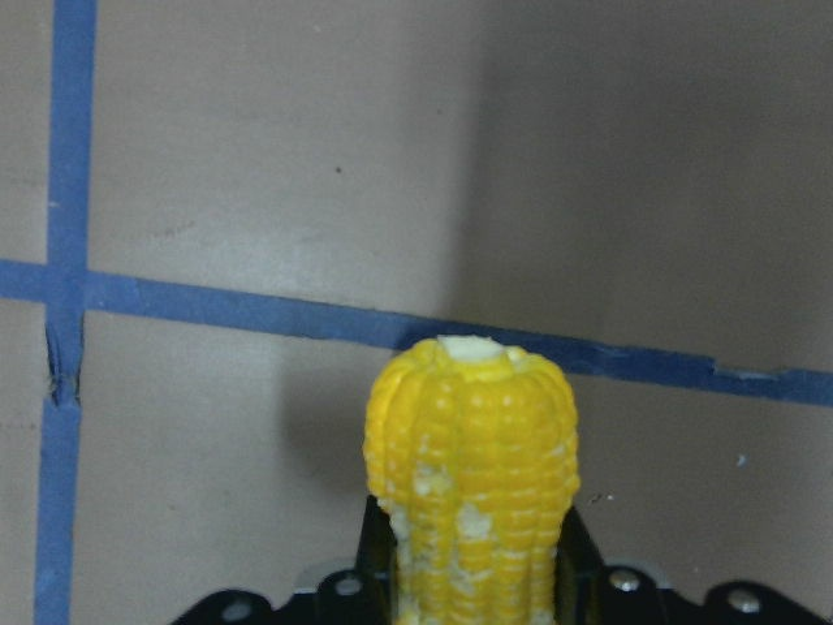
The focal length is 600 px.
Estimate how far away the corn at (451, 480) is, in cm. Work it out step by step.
Real size ≈ 4.6 cm
Endpoints: (368, 480), (578, 480)
Apparent size = 578 - 368 = 210 px
Depth = focal length · real size / apparent size = 600 · 4.6 / 210 = 13.1 cm
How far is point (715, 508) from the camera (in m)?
0.181
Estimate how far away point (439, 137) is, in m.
0.155
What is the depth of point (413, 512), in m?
0.125
